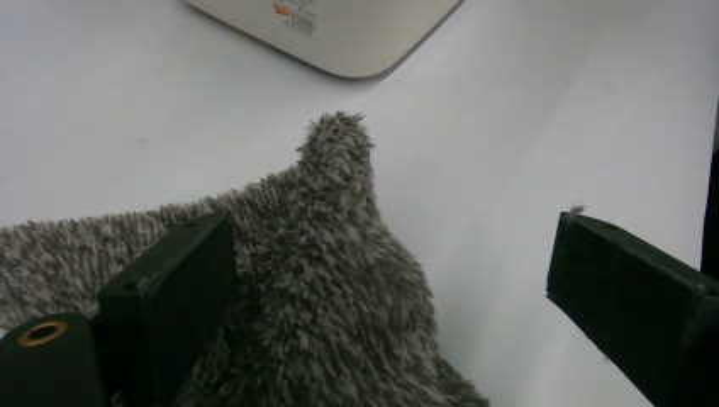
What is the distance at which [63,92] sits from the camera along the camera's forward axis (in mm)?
199

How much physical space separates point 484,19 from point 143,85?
23.2 centimetres

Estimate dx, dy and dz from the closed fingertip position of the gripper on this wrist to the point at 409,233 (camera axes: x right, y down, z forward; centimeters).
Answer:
(1.3, 0.6, 5.3)

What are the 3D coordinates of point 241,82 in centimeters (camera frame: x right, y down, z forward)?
(-6.8, -7.0, 21.2)

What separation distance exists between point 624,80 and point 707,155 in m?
0.067

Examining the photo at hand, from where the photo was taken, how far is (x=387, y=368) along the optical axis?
3.51 inches

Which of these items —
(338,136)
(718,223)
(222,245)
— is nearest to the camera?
(222,245)

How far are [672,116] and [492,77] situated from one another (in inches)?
4.39

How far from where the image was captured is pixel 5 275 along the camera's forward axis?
120 mm

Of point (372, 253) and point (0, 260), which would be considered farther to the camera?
point (0, 260)

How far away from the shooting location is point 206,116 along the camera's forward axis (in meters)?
0.196

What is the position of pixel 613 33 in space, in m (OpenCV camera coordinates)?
(0.188, -0.127, 0.271)

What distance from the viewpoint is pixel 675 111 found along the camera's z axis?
22.7 cm

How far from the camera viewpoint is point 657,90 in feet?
0.777

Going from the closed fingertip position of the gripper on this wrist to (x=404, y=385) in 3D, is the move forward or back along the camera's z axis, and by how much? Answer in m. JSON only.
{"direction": "back", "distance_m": 0.023}

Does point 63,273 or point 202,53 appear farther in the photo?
point 202,53

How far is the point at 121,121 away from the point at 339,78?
120 millimetres

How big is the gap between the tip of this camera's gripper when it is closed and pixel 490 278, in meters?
0.069

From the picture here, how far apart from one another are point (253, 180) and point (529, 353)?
0.139 m

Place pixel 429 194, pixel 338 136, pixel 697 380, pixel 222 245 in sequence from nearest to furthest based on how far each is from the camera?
pixel 697 380
pixel 222 245
pixel 338 136
pixel 429 194

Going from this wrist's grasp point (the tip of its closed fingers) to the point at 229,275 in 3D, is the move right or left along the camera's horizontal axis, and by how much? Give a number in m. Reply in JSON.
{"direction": "left", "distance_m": 0.042}

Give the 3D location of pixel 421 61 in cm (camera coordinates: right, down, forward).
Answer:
(3.9, -9.1, 23.5)

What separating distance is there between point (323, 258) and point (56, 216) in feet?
0.469

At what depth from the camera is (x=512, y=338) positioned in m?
0.144

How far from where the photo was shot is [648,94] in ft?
0.768

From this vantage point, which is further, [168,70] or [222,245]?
[168,70]

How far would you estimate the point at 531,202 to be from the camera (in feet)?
0.593
